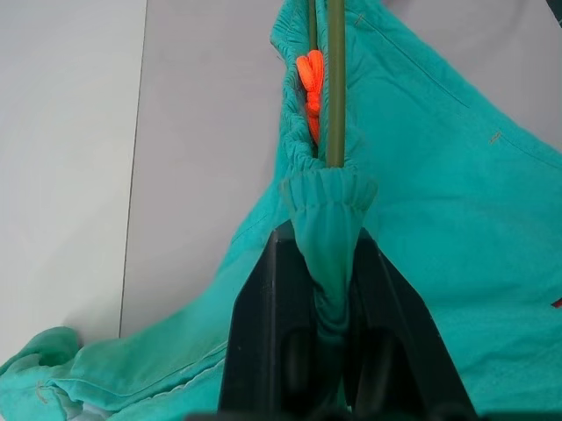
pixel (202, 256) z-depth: 0.255 m
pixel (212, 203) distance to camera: 0.268 m
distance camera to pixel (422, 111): 0.235 m
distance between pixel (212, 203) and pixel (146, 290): 0.083 m
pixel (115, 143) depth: 0.320 m
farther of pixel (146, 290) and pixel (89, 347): Pixel (146, 290)
